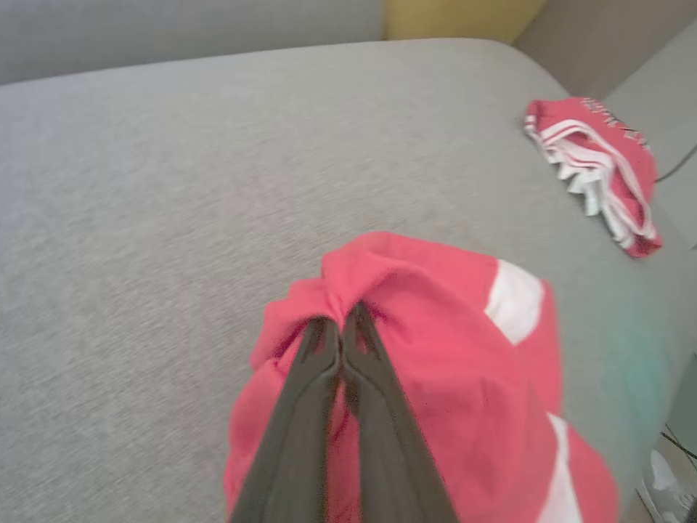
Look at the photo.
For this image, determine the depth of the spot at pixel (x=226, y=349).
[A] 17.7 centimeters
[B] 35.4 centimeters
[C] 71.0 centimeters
[A] 17.7 centimeters
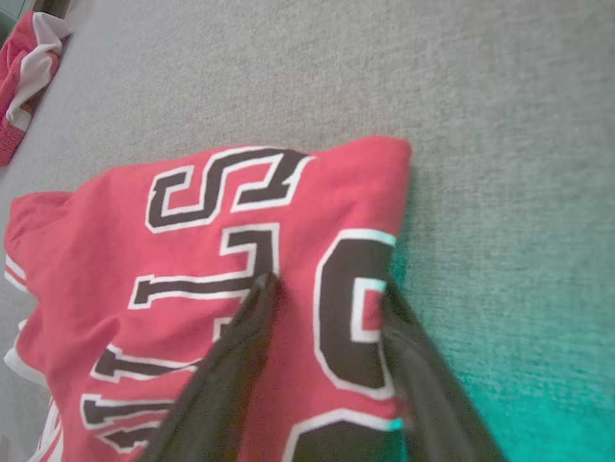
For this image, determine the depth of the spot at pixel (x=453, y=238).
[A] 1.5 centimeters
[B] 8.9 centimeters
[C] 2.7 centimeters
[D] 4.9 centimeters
[B] 8.9 centimeters
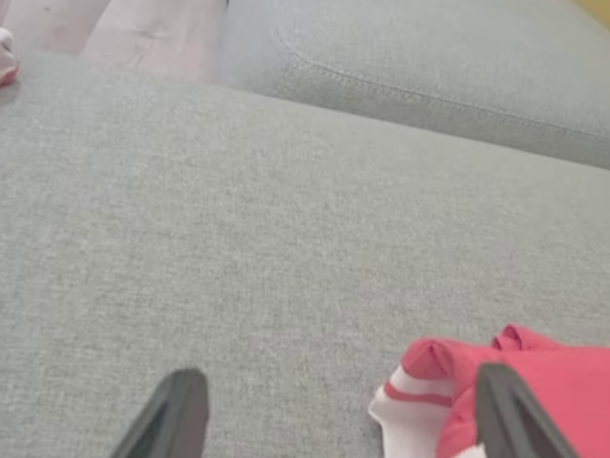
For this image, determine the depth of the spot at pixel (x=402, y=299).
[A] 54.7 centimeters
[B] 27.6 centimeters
[B] 27.6 centimeters
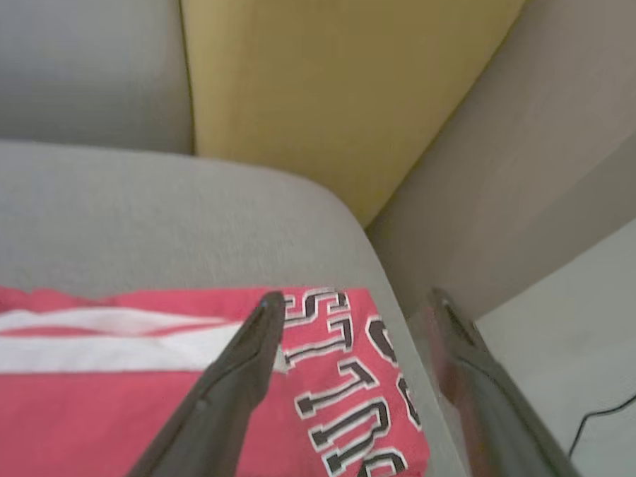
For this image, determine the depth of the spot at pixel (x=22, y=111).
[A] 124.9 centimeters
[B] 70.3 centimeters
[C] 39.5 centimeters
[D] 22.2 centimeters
[C] 39.5 centimeters
